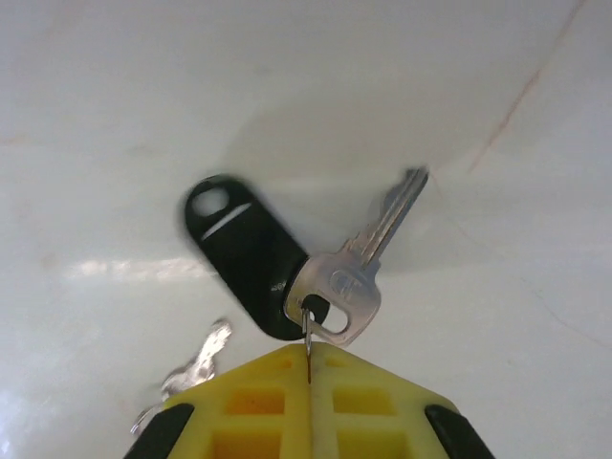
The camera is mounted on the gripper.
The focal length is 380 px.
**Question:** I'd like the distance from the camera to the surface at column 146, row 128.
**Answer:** I'd estimate 9.3 centimetres.

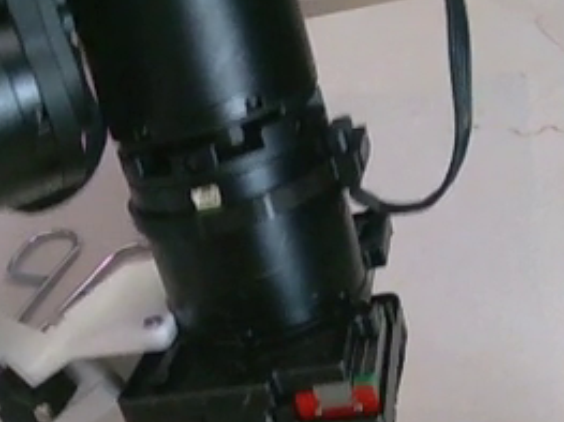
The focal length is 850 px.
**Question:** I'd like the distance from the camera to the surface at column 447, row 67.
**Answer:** I'd estimate 54.2 centimetres.

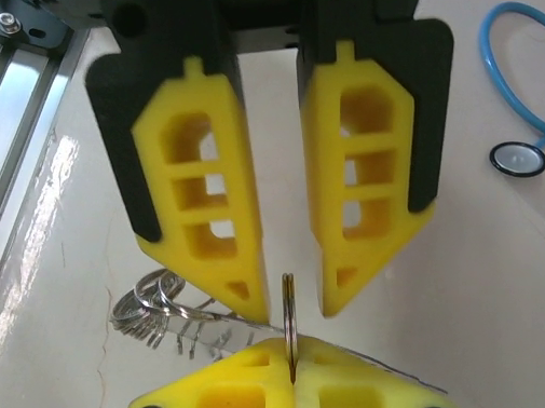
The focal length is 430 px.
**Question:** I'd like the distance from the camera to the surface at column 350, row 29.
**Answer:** I'd estimate 7.8 centimetres.

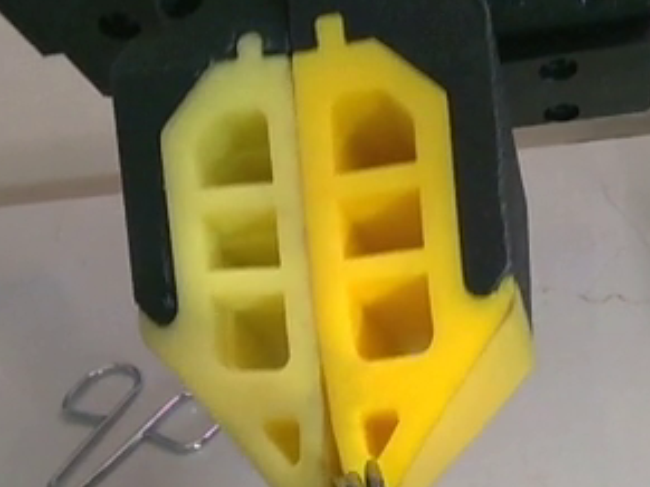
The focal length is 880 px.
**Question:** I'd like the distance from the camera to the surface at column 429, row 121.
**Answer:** I'd estimate 10.7 centimetres.

